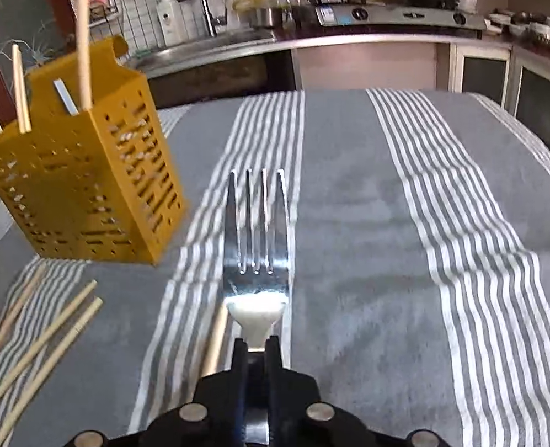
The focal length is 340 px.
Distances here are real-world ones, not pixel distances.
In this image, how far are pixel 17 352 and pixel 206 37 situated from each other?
4.496 ft

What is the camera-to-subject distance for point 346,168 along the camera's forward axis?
31.1 centimetres

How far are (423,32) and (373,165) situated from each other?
3.203 feet

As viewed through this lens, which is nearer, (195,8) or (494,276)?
(494,276)

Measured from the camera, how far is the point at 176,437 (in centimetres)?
6.1

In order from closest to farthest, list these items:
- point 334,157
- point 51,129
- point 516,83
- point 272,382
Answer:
1. point 272,382
2. point 51,129
3. point 334,157
4. point 516,83

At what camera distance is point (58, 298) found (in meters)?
0.229

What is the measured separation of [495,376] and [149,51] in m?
1.512

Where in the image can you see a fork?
(256,233)

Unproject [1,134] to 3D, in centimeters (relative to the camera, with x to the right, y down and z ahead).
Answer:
(-24.4, -9.0, 22.7)

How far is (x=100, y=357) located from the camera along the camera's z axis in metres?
0.186

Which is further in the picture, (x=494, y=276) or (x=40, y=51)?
(x=40, y=51)

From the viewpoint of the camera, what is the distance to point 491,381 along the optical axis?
14.2 cm

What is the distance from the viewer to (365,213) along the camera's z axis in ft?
0.846

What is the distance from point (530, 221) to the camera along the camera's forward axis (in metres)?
0.224

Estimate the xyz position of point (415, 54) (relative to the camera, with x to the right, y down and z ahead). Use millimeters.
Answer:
(501, -610, 1029)

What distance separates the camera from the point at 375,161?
1.030 feet

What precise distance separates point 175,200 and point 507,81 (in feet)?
4.636
